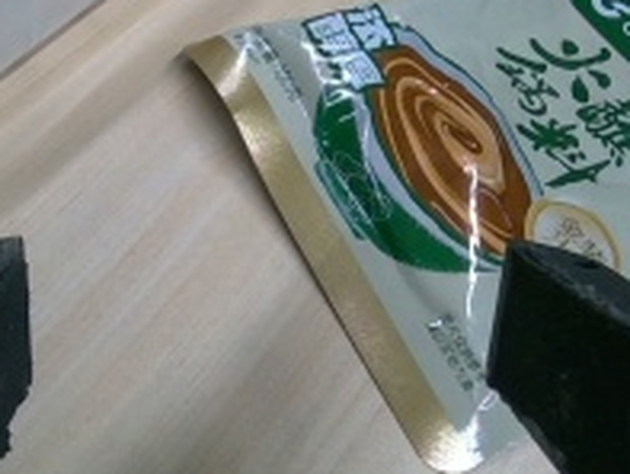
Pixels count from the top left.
[INFO] depth of pixel (500,193): 17.9 cm
[INFO] depth of pixel (215,222): 16.7 cm
[INFO] depth of pixel (324,203): 17.0 cm
[INFO] depth of pixel (340,334): 16.3 cm
[INFO] depth of pixel (14,72): 16.9 cm
[INFO] depth of pixel (487,168): 17.9 cm
[INFO] pixel (628,1) depth: 24.6 cm
